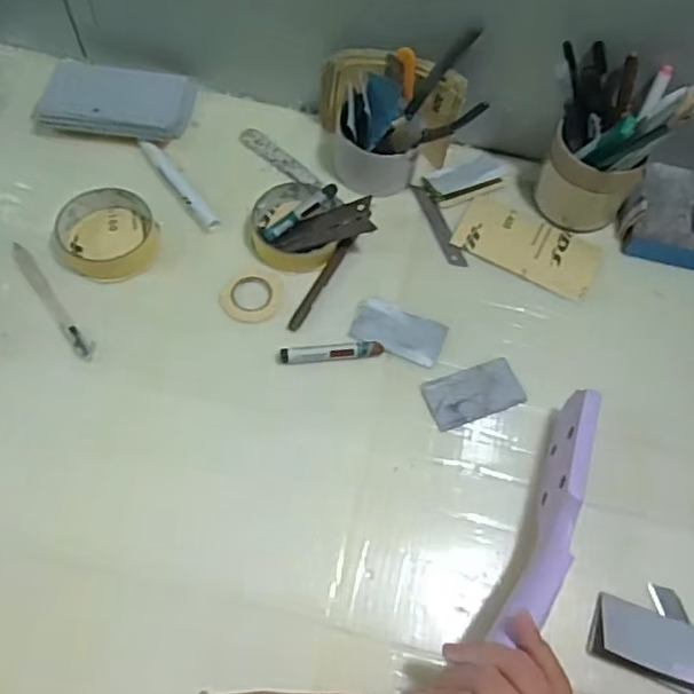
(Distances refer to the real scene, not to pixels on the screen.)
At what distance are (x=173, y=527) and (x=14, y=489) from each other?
4.76 inches

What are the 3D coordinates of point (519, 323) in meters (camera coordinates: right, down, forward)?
(0.145, -0.020, 0.560)

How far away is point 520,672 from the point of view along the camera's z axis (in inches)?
14.17

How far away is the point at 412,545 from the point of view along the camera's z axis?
47.7cm

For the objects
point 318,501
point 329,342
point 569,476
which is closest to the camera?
point 569,476

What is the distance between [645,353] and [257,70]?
57.5cm

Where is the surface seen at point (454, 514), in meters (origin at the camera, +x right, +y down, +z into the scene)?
(0.079, 0.123, 0.486)

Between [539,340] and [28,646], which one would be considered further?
[539,340]

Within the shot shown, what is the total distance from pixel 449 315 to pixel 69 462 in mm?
324

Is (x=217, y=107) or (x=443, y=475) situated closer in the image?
(x=443, y=475)

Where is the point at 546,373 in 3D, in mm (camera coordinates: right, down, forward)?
(163, 22, 539)

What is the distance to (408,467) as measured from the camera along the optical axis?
1.635ft

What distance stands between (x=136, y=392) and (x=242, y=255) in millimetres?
147

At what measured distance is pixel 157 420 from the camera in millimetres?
514

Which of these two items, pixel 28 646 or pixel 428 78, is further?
pixel 428 78

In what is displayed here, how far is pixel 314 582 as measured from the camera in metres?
0.46

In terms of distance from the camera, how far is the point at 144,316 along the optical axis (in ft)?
1.77

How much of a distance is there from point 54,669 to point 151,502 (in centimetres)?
12.3

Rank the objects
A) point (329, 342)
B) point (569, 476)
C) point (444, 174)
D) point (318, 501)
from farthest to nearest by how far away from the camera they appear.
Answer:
point (444, 174) → point (329, 342) → point (318, 501) → point (569, 476)

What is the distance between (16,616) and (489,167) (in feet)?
1.78

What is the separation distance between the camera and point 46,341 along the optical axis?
52.5cm

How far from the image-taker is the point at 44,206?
0.58m

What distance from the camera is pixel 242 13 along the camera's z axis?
31.64 inches
